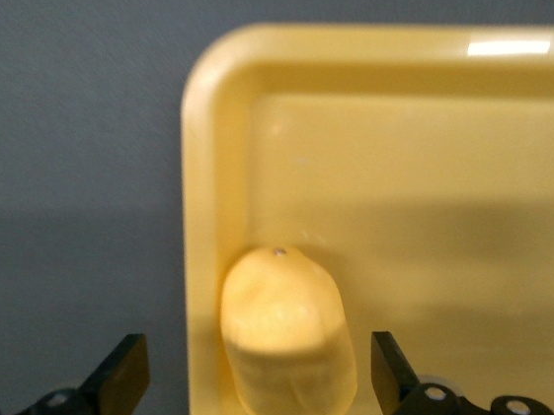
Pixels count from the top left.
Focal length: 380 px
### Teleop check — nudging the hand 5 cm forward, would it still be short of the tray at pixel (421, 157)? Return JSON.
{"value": false}

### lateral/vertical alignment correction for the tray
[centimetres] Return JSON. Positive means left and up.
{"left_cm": -7.9, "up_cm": 8.8}

